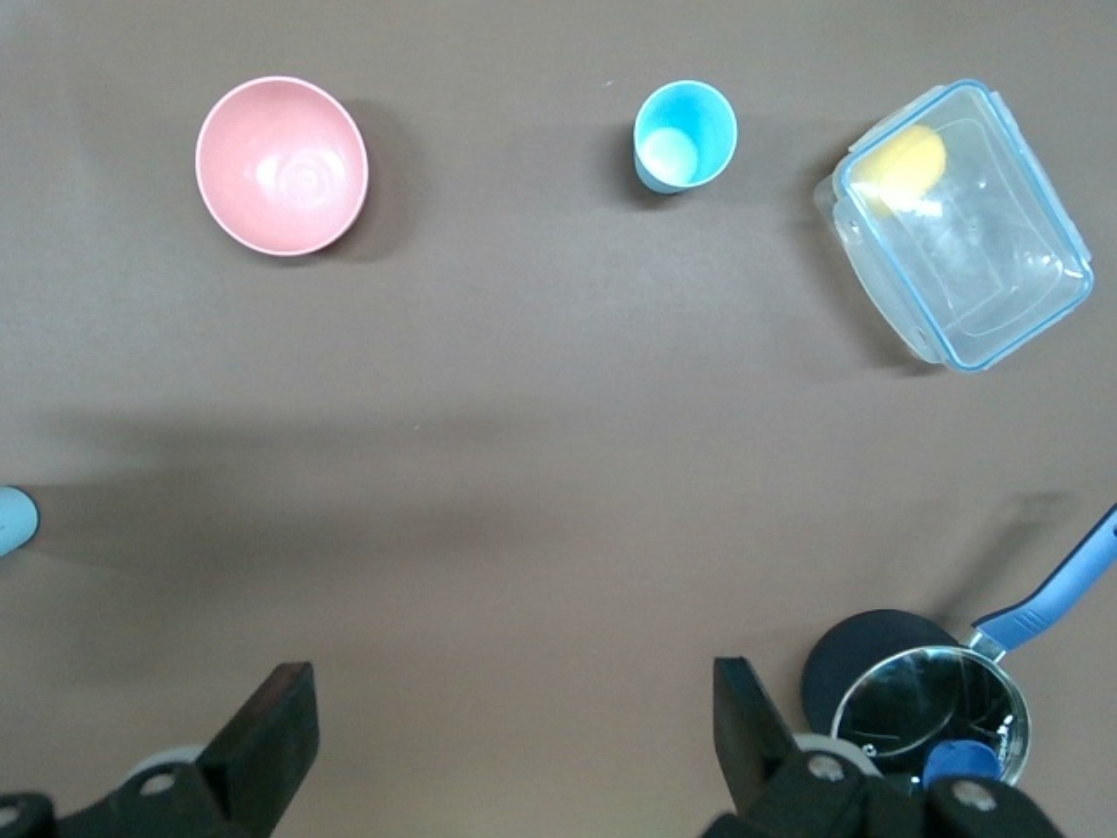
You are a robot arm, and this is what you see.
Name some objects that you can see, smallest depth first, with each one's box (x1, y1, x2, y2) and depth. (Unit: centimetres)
yellow lemon: [850, 126, 948, 216]; 51.9 cm
clear plastic container: [815, 80, 1093, 372]; 53.4 cm
pink bowl: [195, 77, 368, 257]; 56.1 cm
blue cup: [634, 80, 738, 194]; 56.7 cm
blue cup: [0, 487, 38, 557]; 58.6 cm
saucepan with blue handle: [801, 506, 1117, 787]; 63.2 cm

